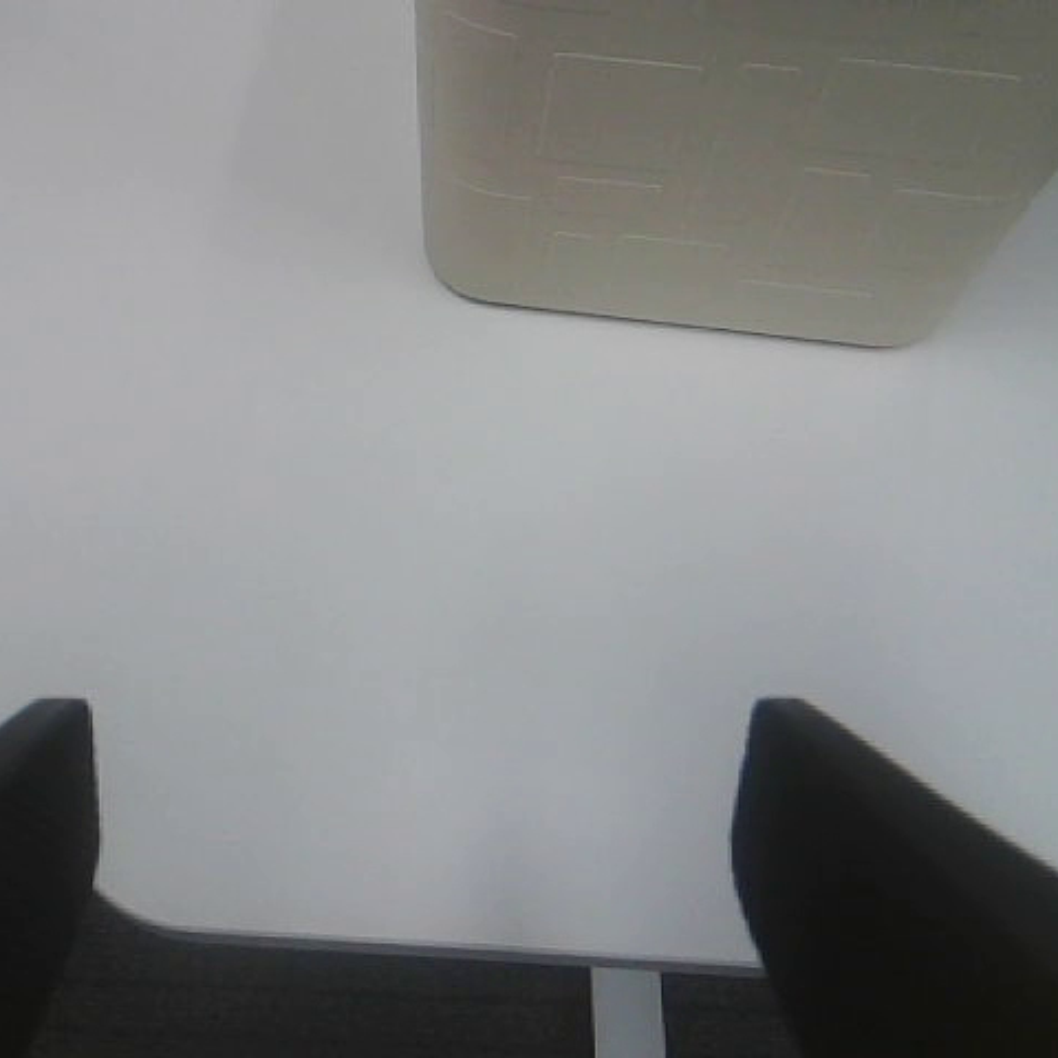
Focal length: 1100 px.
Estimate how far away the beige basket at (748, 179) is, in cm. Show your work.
Physical span ~ 17.4 cm
Opposite edges: (422, 174), (1054, 174)
Span in the image = 1054 - 422 = 632 px
Depth = focal length * physical span / span in the image = 1100 * 17.4 / 632 = 30.3 cm
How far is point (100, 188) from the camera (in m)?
0.413
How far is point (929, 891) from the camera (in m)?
0.083
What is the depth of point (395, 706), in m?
0.289
